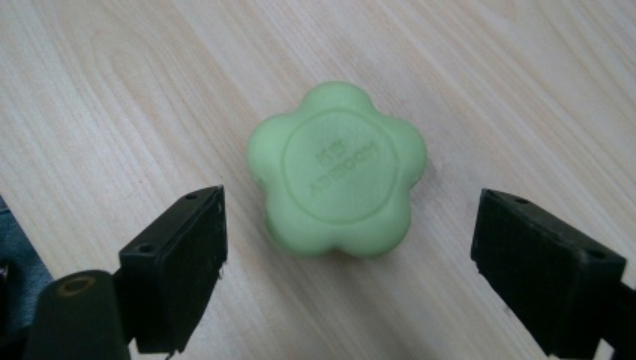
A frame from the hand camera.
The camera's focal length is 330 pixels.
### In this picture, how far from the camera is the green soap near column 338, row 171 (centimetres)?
10.8

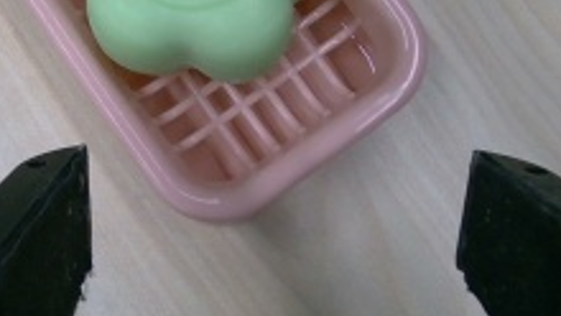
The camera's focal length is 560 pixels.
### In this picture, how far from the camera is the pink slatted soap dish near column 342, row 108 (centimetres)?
15.6

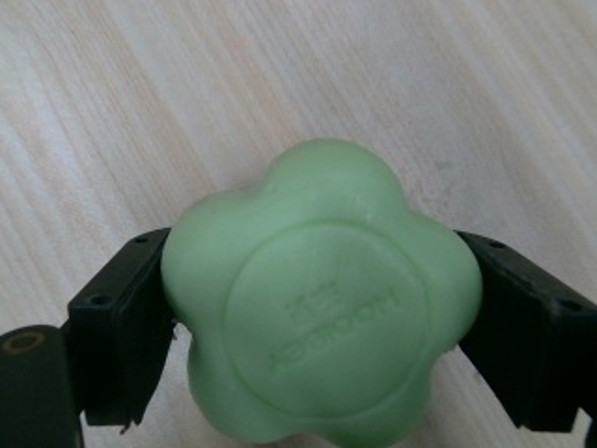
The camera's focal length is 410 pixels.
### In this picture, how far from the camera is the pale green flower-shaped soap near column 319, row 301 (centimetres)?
6.5

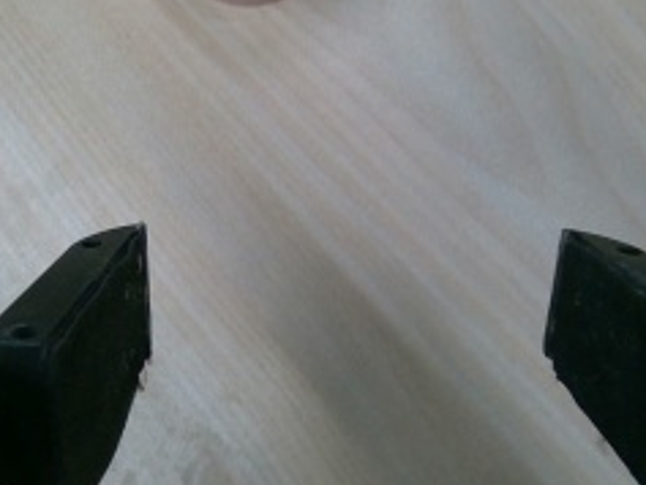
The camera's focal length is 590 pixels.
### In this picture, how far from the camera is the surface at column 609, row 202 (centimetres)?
15.0

